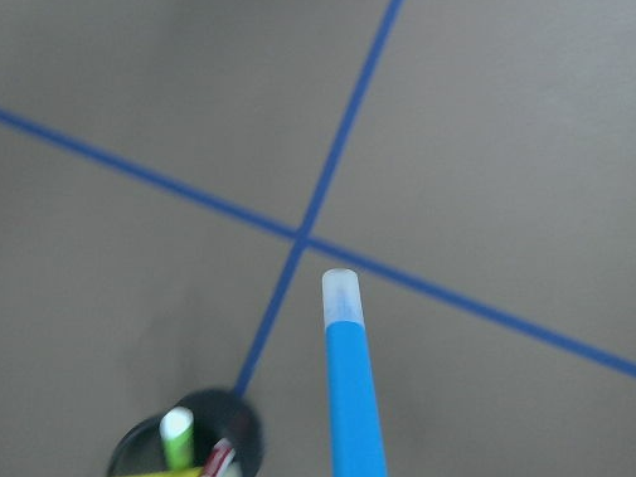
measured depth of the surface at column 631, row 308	43.9 cm.
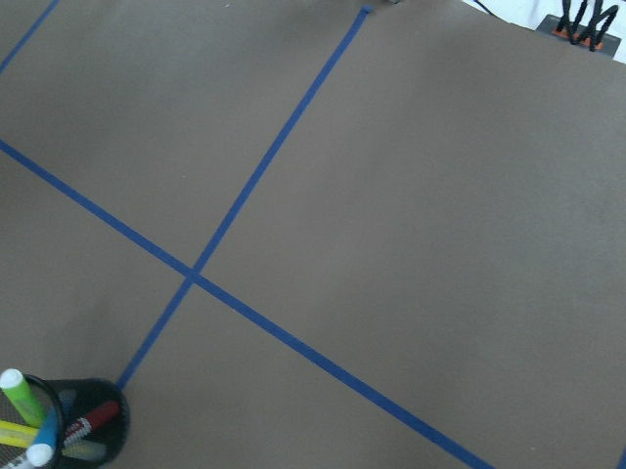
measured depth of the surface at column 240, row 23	53.4 cm.
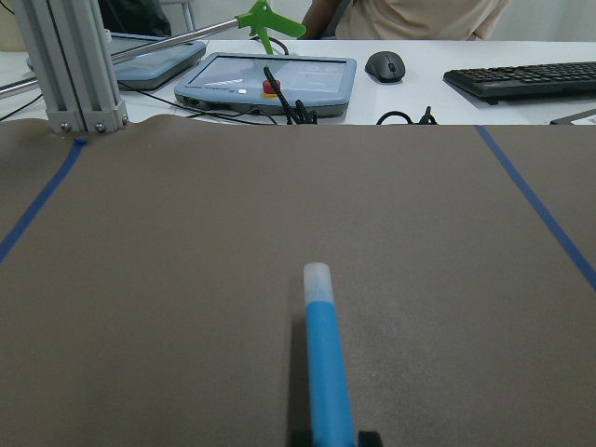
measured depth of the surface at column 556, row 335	24.7 cm.
